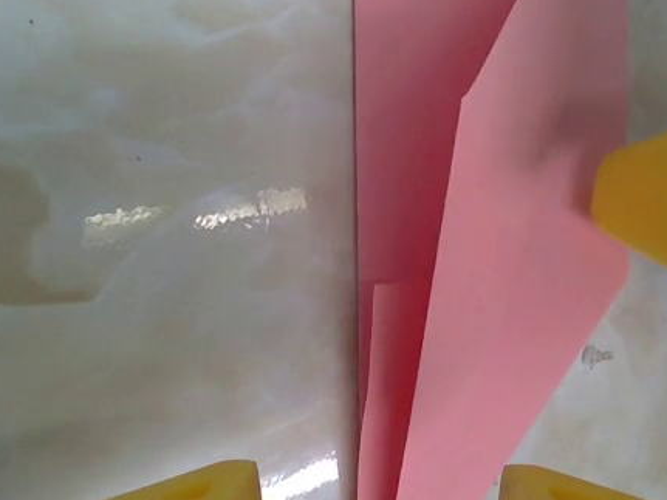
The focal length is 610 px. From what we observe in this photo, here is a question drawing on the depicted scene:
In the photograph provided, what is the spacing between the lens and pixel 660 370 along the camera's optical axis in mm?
190

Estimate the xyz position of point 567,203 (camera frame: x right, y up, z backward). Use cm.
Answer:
(6.5, 1.3, -16.5)

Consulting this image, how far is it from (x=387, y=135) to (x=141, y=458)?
0.084 meters

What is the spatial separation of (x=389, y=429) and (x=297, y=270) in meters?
0.044

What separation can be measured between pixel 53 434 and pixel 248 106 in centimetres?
7.0

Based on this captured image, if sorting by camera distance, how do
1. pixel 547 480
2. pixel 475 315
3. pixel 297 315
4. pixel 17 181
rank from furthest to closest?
1. pixel 475 315
2. pixel 297 315
3. pixel 17 181
4. pixel 547 480

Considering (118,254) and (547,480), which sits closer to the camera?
(547,480)

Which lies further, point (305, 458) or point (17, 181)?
point (305, 458)

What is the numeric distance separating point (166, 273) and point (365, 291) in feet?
0.144

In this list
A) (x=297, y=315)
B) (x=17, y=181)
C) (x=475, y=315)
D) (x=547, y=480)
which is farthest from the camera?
(x=475, y=315)

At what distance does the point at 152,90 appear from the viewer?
0.114 m

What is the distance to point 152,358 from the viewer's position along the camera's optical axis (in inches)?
4.55

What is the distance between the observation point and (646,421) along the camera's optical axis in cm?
18.8

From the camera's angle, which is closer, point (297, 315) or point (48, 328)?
point (48, 328)

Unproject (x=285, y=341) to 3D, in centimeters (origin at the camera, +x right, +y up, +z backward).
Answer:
(-1.0, -1.9, -12.8)

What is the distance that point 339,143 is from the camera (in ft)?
0.434

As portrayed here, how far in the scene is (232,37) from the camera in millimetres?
120

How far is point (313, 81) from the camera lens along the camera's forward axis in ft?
0.423

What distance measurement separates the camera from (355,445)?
0.137 m

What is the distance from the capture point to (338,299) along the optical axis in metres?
0.133

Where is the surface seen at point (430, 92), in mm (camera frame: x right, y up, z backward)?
(23, 37, -143)

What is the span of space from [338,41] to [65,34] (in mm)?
53

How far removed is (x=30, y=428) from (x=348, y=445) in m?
0.064
